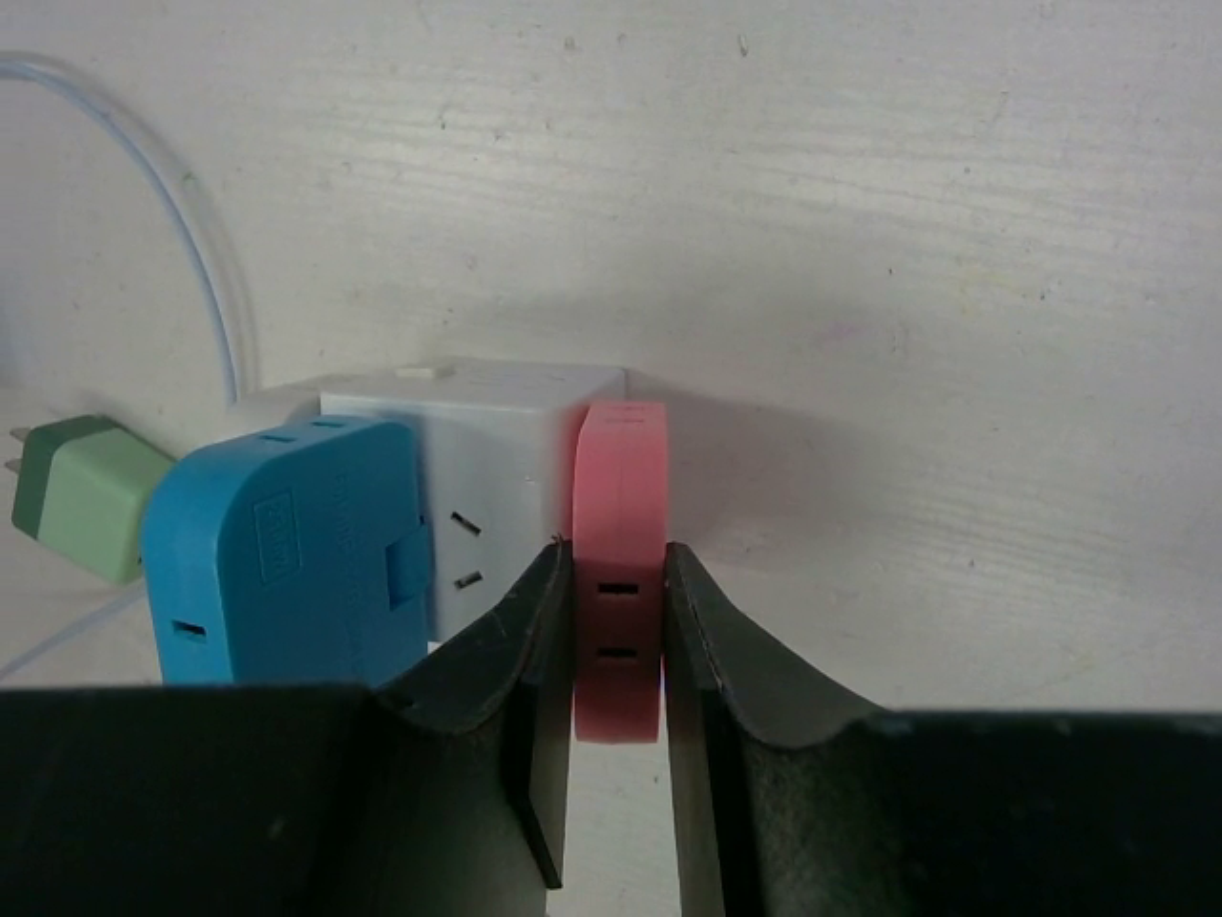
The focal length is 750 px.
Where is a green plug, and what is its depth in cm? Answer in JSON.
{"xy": [86, 472], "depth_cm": 23.3}
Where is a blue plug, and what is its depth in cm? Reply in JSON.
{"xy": [287, 549], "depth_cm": 12.5}
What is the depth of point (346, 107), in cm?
20.7
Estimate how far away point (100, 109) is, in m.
0.23
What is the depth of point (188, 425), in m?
0.25
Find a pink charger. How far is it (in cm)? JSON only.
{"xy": [621, 486], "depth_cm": 13.1}
